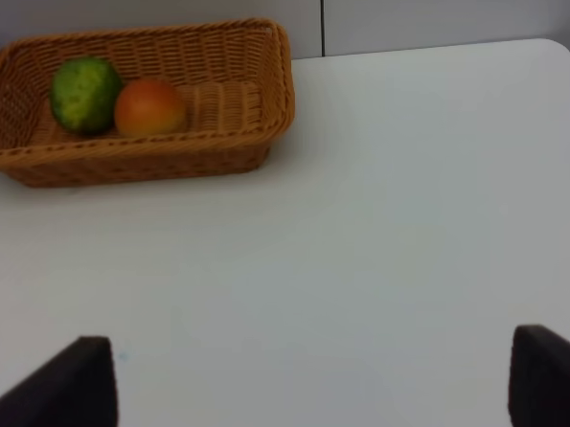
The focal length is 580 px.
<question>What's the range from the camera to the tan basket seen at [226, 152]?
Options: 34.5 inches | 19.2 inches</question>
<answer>19.2 inches</answer>
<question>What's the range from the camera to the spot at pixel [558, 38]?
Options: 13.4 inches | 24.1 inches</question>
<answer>24.1 inches</answer>
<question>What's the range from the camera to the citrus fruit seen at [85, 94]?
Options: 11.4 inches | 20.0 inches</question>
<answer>20.0 inches</answer>
